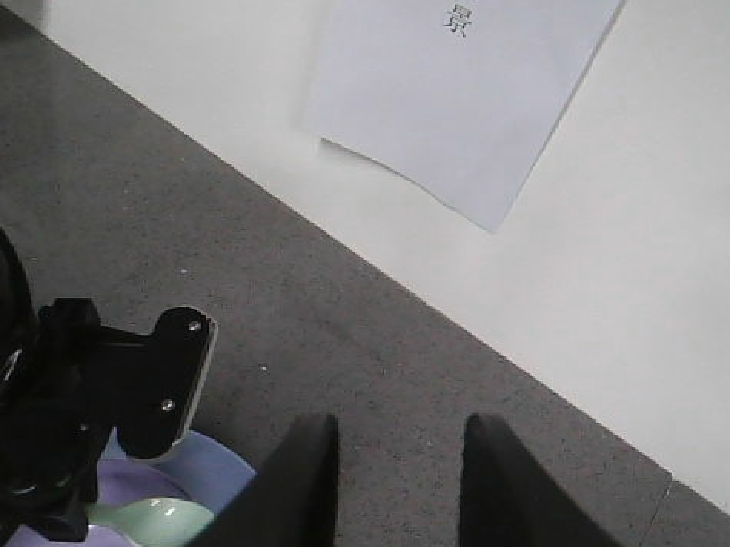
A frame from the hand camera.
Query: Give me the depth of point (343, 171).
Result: 0.750 m.
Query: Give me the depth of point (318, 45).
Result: 0.703 m.
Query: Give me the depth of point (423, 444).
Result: 0.620 m.
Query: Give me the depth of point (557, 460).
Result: 0.643 m.
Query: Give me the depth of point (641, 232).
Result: 0.599 m.
